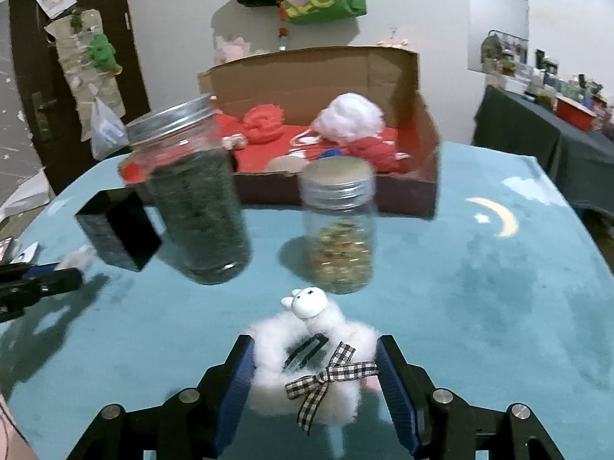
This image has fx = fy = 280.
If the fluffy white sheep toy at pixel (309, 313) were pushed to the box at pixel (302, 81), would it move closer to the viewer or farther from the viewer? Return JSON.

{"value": "farther"}

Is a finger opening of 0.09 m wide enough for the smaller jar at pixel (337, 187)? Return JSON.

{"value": true}

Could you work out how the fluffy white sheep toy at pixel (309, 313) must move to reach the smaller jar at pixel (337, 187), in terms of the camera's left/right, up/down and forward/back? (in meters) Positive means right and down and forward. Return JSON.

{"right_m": 0.013, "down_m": -0.059, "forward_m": 0.016}

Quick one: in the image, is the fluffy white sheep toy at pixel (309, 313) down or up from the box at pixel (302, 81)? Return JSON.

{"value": "down"}

